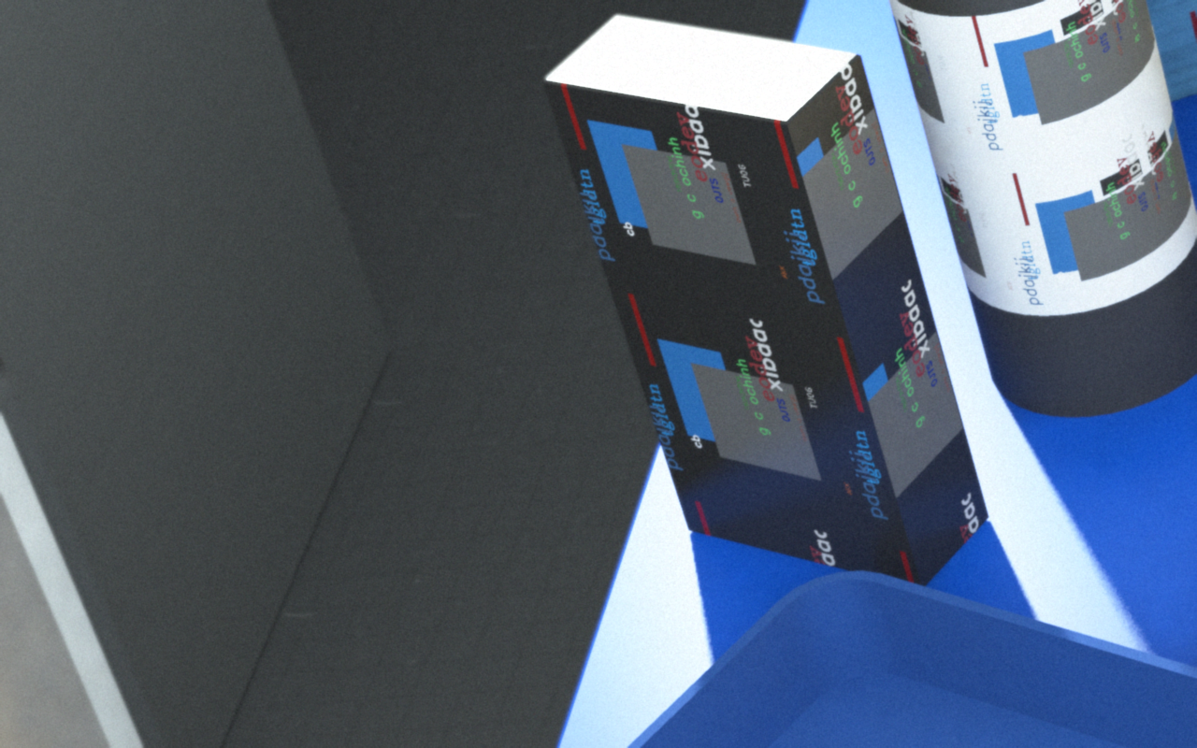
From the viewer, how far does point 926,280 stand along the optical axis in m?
1.47

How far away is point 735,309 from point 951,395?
0.07 metres

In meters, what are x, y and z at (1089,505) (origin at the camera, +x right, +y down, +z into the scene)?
(0.151, 0.040, 1.347)

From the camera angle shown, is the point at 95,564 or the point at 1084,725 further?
the point at 95,564

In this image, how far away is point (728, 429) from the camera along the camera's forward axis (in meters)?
1.35

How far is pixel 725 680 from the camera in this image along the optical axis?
1.27m

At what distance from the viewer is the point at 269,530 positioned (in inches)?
110.94

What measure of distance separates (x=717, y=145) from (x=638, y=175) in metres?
0.04

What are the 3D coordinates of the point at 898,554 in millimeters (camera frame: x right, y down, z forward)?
(91, 55, 1331)

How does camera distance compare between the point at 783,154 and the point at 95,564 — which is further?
the point at 95,564

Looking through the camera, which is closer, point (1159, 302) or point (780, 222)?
point (780, 222)

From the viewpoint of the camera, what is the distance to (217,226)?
2784 mm

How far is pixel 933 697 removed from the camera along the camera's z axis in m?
1.28

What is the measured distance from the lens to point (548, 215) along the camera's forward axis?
314.1 cm

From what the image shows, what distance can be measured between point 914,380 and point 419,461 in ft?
5.34

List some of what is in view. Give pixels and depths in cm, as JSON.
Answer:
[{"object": "box", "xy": [770, 294], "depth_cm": 129.4}]

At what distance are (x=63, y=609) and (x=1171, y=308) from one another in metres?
1.30

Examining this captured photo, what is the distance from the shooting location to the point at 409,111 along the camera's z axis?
10.896 ft
